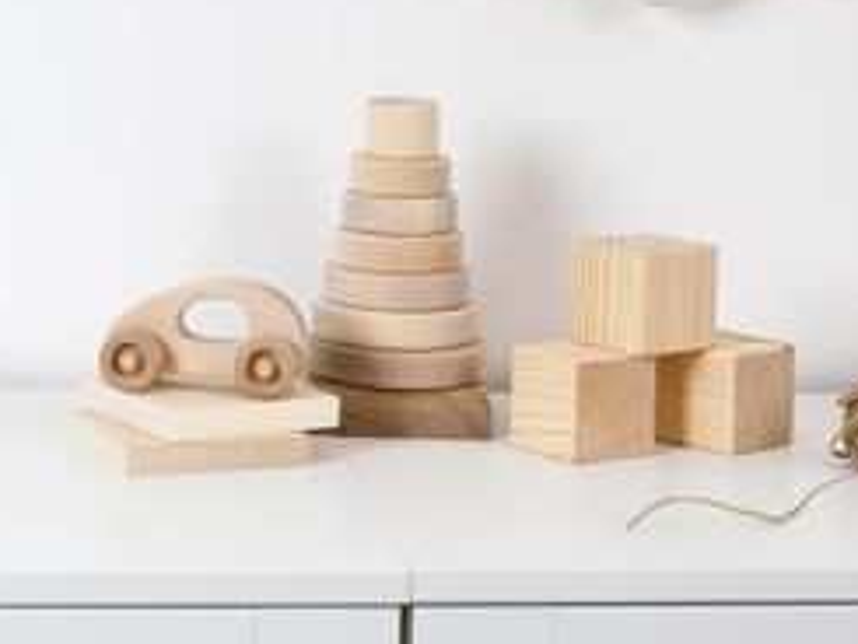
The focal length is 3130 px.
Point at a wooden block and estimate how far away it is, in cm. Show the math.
Location: (208, 411)
Edges: (82, 407), (334, 414)
Apparent span = √((334 - 82)² + (414 - 407)²) = 252 px
Physical span ≈ 13.5 cm
Distance = focal length · physical span / apparent span = 3130 · 13.5 / 252 = 167.7 cm
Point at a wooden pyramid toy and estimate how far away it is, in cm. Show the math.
Location: (400, 292)
Edges: (393, 99), (407, 435)
Apparent span = √((407 - 393)² + (435 - 99)²) = 336 px
Physical span ≈ 18.8 cm
Distance = focal length · physical span / apparent span = 3130 · 18.8 / 336 = 175.1 cm
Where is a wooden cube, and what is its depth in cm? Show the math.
Location: (726, 397)
Edges: (656, 407), (793, 383)
Apparent span = √((793 - 656)² + (407 - 383)²) = 139 px
Physical span ≈ 7.7 cm
Distance = focal length · physical span / apparent span = 3130 · 7.7 / 139 = 173.4 cm
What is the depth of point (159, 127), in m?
1.871
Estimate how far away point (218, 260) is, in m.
1.879
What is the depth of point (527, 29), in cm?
189.4
